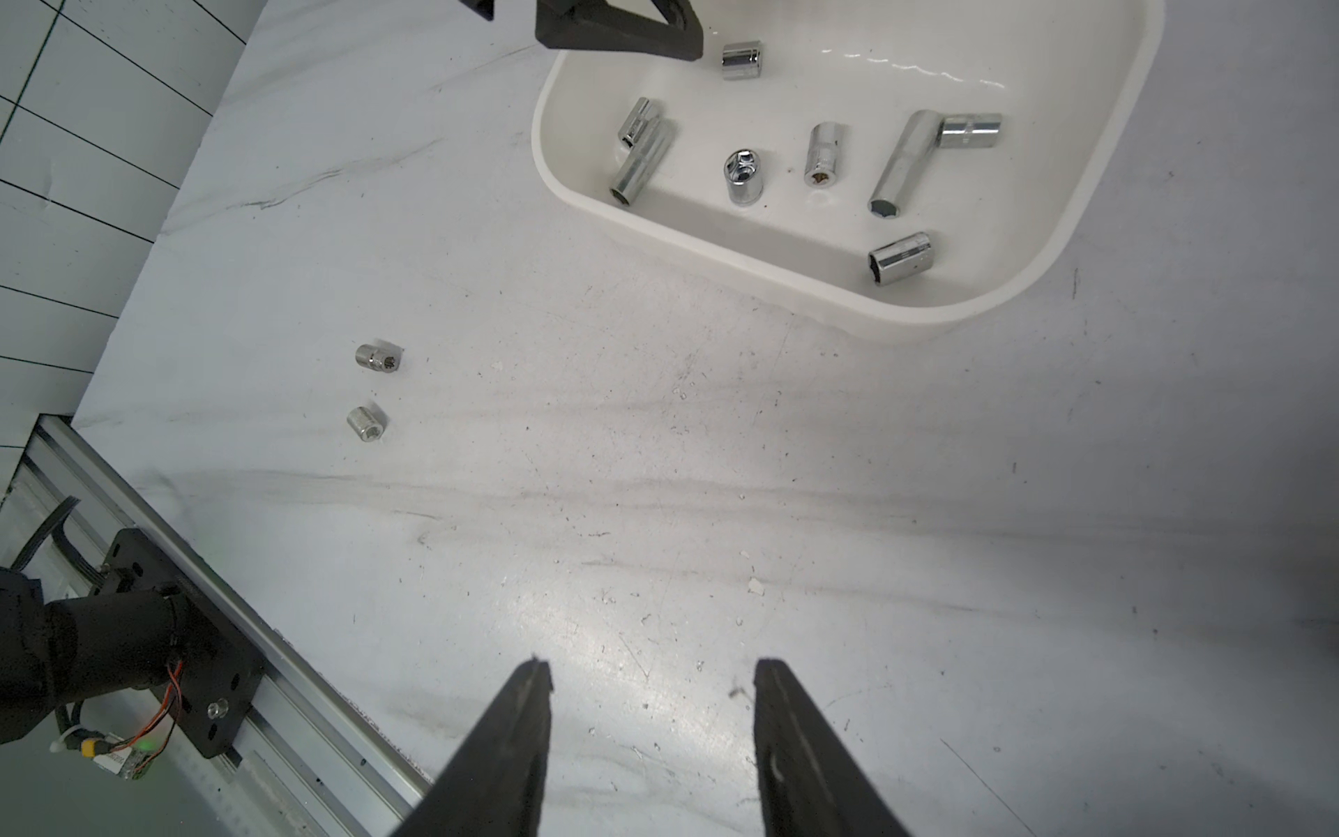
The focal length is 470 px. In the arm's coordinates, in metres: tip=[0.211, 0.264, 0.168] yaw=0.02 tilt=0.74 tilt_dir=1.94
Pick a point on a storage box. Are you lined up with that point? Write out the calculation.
Storage box: pixel (724, 253)
Spot straight below the gripper: (746, 595)
Error right in the picture ≈ 0.004 m
Error up in the picture ≈ 0.138 m
Picture right, in the arm's axes = (cos(yaw), sin(yaw)) = (cos(0.02), sin(0.02)) = (1.000, 0.020)
Picture up, in the arm's axes = (-sin(yaw), cos(yaw)) = (-0.020, 1.000)
Move = error right * picture right + error up * picture up = 0.004 * (1.000, 0.020) + 0.138 * (-0.020, 1.000) = (0.001, 0.138) m
Target = tip + move = (0.211, 0.264) + (0.001, 0.138) = (0.212, 0.402) m
Distance to move = sqrt(0.001^2 + 0.138^2) = 0.138 m
Lined up (within 0.02 m)? 0.138 >= 0.02, so no
